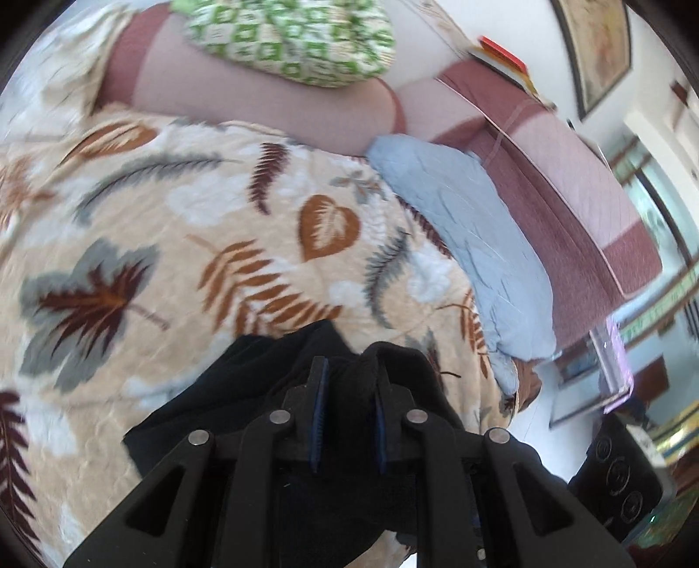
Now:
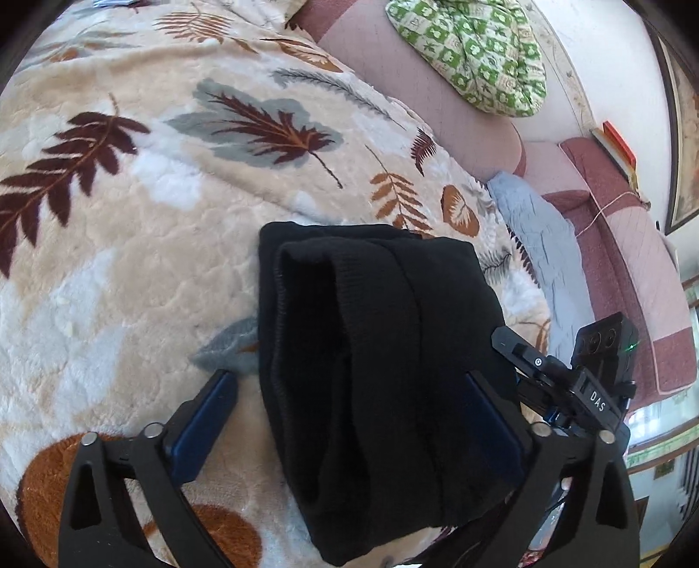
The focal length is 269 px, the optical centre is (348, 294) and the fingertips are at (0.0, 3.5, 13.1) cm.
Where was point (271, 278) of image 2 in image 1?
[149, 466]
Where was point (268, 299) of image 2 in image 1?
[152, 483]
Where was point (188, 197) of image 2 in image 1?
[70, 441]
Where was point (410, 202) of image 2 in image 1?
[254, 270]
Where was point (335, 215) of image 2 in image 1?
[166, 383]
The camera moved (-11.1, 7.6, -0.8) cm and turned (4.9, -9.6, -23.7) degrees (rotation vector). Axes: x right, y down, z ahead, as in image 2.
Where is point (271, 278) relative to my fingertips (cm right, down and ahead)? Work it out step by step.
Same point in image 1: (149, 466)
Lens distortion: too large to triangulate
Depth by eye ≈ 12.4 cm
Right of the camera = (x − centre x) × depth / focal length = (271 − 348) × 12.4 / 269 = -3.5 cm
Down from the camera = (y − centre y) × depth / focal length = (278 − 294) × 12.4 / 269 = -0.7 cm
Offset = (right, down, depth) − fingertips = (-3.5, -0.7, 12.4) − (0.0, 3.5, 13.1) = (-3.5, -4.2, -0.7) cm
If I closed now, would that point be between the fingertips? no
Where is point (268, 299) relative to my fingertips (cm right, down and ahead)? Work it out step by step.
Same point in image 1: (152, 483)
Lens distortion: too large to triangulate
Depth by eye ≈ 12.2 cm
Right of the camera = (x − centre x) × depth / focal length = (268 − 348) × 12.2 / 269 = -3.6 cm
Down from the camera = (y − centre y) × depth / focal length = (299 − 294) × 12.2 / 269 = 0.2 cm
Offset = (right, down, depth) − fingertips = (-3.6, 0.2, 12.2) − (0.0, 3.5, 13.1) = (-3.6, -3.3, -0.9) cm
If I closed now, would that point be between the fingertips? no
